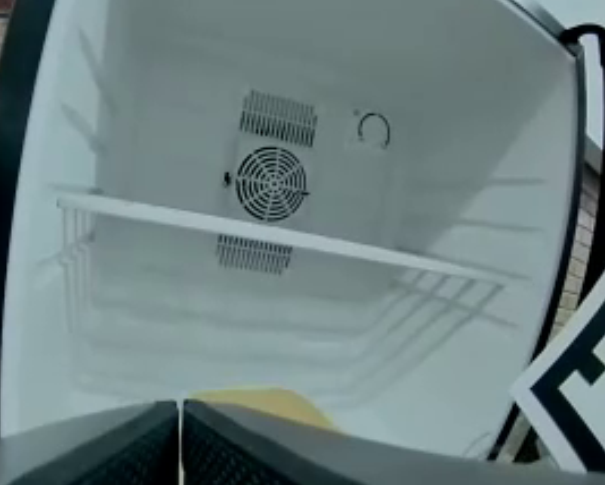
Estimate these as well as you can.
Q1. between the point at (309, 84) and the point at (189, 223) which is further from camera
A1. The point at (309, 84) sits farther back.

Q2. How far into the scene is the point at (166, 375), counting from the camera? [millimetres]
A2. Roughly 371 millimetres.

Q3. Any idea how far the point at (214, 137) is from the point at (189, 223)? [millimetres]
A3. Close to 196 millimetres.

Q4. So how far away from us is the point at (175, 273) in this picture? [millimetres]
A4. Its depth is about 359 millimetres.

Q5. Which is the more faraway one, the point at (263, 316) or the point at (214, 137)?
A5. I'd go with the point at (263, 316).

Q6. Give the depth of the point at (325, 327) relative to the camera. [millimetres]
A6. 451 millimetres or so.

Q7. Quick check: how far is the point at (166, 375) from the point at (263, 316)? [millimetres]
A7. About 137 millimetres.

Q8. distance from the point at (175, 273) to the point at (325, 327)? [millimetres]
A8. I get 205 millimetres.

